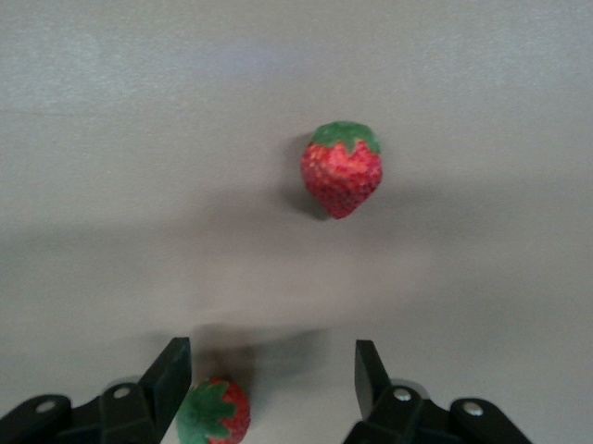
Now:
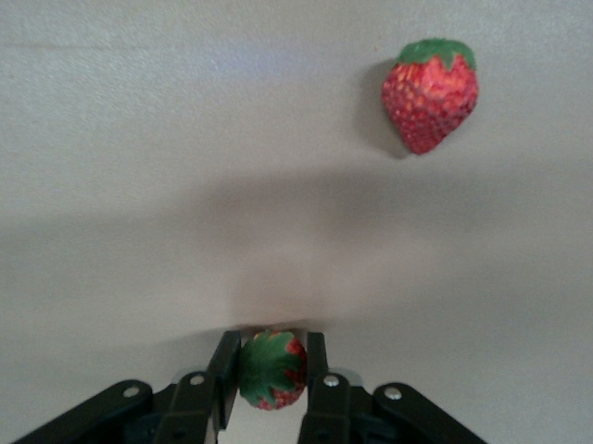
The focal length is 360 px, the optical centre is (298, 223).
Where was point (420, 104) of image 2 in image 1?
[327, 182]
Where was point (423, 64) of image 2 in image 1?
[329, 148]
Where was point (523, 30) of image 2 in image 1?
[431, 111]
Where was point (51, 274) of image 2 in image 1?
out of view
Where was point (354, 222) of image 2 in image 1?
[280, 277]
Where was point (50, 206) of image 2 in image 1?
out of view
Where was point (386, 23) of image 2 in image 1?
[308, 100]
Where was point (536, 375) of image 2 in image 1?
hidden
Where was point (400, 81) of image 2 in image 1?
[312, 160]
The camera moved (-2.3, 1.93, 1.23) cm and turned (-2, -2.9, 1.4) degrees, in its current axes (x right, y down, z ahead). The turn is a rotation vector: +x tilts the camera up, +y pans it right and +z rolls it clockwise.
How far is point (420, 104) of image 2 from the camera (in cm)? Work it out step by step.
Match in image 1: (327, 182)
Lens distortion: small
Without the rotation = (327, 182) rotated by (2, 2.9, -1.4) degrees = (344, 168)
Disparity in x = 344 − 420 = -76 px
Pixels from centre = 344 − 298 = 46 px
Depth = (focal length × move right − pixels from centre × move ahead) / disparity = (360 × (-2.3) − 46 × 1.23) / (-76) = (-828 − 56.58) / (-76) = -884.58 / (-76) = 11.6 cm
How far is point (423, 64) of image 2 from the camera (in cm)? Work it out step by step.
Match in image 1: (329, 148)
Lens distortion: small
Without the rotation = (329, 148) rotated by (2, 2.9, -1.4) degrees = (346, 133)
Disparity in x = 346 − 423 = -77 px
Pixels from centre = 346 − 298 = 48 px
Depth = (focal length × move right − pixels from centre × move ahead) / disparity = (360 × (-2.3) − 48 × 1.23) / (-77) = (-828 − 59.04) / (-77) = -887.04 / (-77) = 11.5 cm
